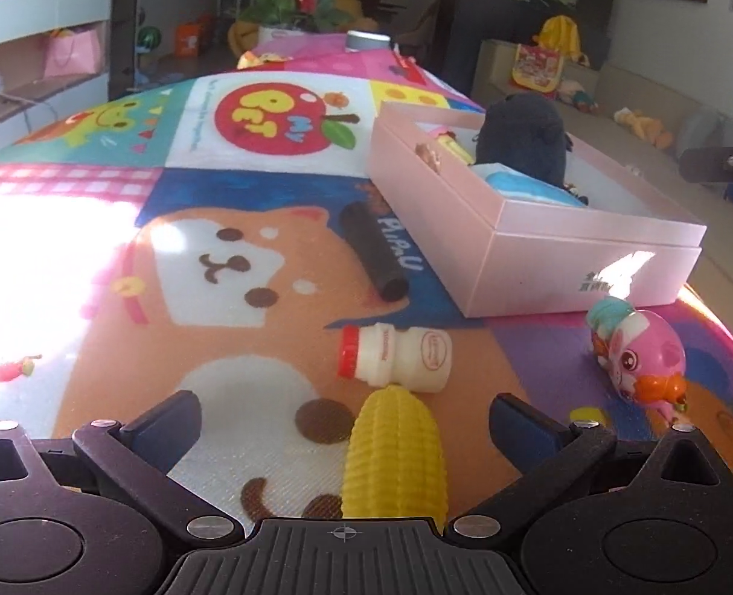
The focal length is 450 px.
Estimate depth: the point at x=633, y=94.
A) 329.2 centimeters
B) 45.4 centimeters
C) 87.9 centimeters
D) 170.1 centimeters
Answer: D
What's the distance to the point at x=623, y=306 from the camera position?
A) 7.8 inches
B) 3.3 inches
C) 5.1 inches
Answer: A
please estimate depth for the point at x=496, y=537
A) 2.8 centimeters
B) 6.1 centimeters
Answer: B
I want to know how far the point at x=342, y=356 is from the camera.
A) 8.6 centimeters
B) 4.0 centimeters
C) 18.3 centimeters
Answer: C
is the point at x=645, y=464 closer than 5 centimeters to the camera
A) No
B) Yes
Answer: A
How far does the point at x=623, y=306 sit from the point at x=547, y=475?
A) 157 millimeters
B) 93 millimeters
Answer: A
